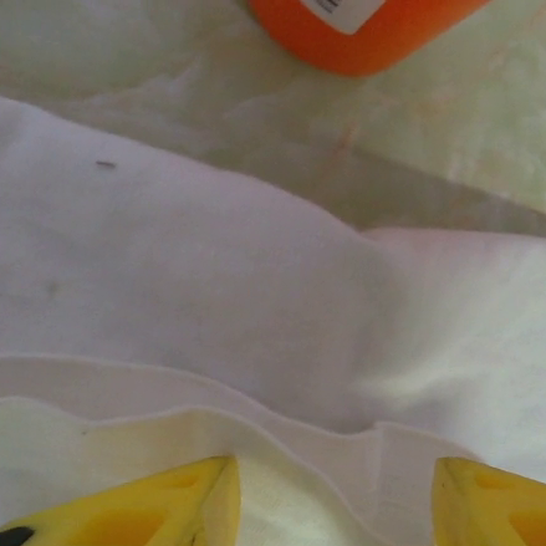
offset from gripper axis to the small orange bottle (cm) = right: 0.3, up: 7.0
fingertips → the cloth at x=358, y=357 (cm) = 3.8
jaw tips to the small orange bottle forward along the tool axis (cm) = 4.1
